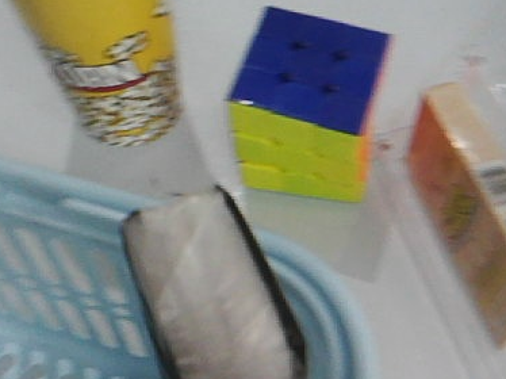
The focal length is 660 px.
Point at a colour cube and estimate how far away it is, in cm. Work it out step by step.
Location: (302, 96)
Endpoints: (290, 192), (317, 18)
Span in the image = sqrt((317 - 290)**2 + (192 - 18)**2) = 176 px
Real span ~ 12.0 cm
Depth = focal length * real span / span in the image = 660 * 12.0 / 176 = 45.0 cm
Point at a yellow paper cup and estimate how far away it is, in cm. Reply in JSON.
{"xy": [100, 20], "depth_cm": 39.0}
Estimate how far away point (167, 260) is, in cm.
10.4
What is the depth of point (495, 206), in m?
0.390
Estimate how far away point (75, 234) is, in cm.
30.1
